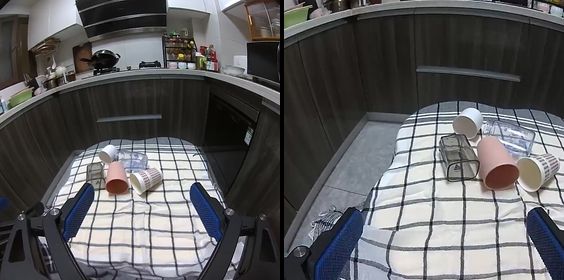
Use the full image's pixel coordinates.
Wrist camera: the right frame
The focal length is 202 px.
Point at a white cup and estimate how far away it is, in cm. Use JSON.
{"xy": [468, 123], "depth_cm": 49.0}
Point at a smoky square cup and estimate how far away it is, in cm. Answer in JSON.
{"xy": [459, 156], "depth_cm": 45.7}
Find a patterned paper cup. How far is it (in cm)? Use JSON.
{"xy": [539, 171], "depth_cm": 35.8}
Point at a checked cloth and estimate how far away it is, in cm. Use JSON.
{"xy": [464, 225], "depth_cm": 34.3}
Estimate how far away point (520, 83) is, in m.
1.035
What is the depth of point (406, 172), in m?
0.431
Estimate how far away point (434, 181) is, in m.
0.415
